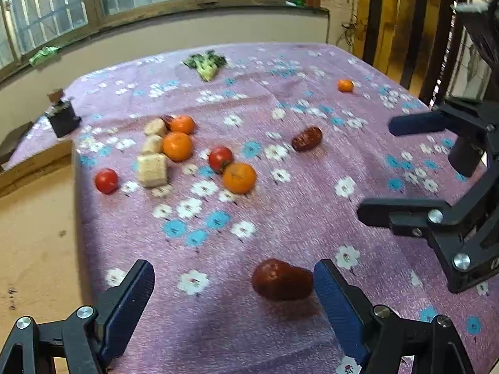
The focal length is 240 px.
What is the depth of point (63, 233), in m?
0.22
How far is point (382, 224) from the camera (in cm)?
11.2
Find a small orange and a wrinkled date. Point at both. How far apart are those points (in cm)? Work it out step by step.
Small orange: at (177, 143), depth ≈ 27.2 cm
Wrinkled date: at (311, 136), depth ≈ 28.0 cm
Difference across the image ≈ 16.2 cm
Depth difference = 28.0 - 27.2 = 0.8 cm
Straight-line distance = √(difference across the image² + depth difference²) = √(16.2² + 0.8²) = 16.2 cm
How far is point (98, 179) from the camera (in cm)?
24.5
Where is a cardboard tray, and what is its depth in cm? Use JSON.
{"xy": [31, 207], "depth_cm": 24.0}
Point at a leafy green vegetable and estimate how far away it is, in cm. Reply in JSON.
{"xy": [209, 62], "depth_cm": 47.5}
